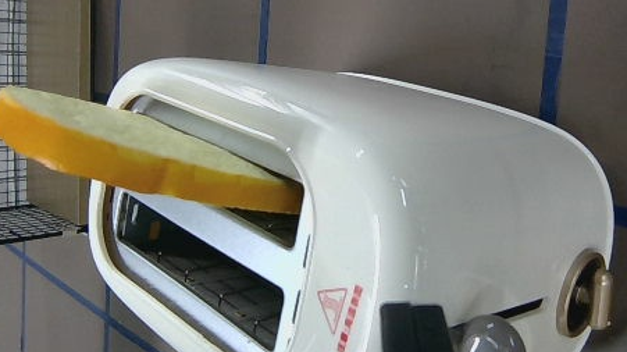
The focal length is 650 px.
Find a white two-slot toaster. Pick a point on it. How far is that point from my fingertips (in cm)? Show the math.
Where the fingertips would meet: at (411, 344), depth ≈ 16.0 cm
White two-slot toaster: at (462, 205), depth ≈ 22.1 cm
Ahead = object depth − fingertip depth = 22.1 − 16.0 = 6.1 cm
Right of the fingertips ≈ 2.2 cm
Down from the fingertips ≈ -2.6 cm
Straight-line distance = √(ahead² + right² + down²) = √(6.1² + 2.2² + (-2.6)²) = 7.0 cm
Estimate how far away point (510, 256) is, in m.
0.24
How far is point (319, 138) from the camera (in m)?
0.23
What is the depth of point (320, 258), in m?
0.23
